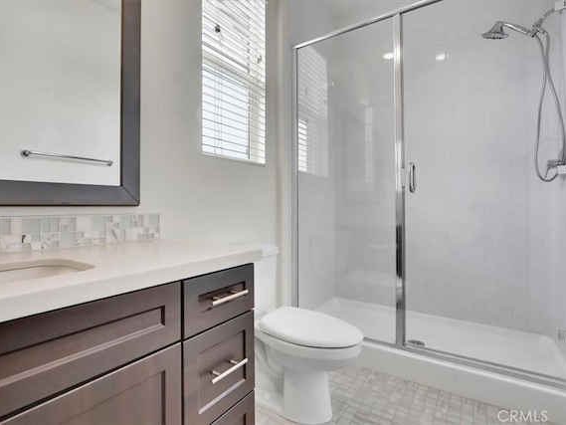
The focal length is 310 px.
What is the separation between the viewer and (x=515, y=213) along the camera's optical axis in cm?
219

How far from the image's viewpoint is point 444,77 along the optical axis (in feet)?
7.98

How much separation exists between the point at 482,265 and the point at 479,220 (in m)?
0.33

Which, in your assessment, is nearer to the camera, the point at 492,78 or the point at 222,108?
the point at 222,108

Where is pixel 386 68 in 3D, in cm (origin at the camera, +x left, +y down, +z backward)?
(-75, -106, -231)

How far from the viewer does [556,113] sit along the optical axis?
187cm

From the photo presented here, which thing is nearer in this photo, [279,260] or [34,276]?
[34,276]

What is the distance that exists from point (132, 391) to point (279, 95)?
194 centimetres

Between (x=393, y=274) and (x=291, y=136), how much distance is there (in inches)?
49.4

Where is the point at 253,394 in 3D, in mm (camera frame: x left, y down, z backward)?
(94, 563, -954)

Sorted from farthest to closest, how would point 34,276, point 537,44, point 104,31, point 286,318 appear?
point 537,44 > point 286,318 > point 104,31 > point 34,276

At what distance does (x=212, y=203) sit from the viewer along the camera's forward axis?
5.18ft

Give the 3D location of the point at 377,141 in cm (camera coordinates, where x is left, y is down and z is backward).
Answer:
(-72, -54, -240)

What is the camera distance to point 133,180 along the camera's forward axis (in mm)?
1187

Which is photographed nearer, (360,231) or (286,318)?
(286,318)

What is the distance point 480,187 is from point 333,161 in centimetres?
108

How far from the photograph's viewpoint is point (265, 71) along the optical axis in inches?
79.2

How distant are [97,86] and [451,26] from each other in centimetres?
244

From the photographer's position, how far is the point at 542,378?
1.59 m

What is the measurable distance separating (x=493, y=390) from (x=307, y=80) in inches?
87.8

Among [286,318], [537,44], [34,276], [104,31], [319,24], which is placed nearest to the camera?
[34,276]

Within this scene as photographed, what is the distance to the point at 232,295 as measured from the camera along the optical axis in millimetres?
841

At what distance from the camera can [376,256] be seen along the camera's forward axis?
8.06ft
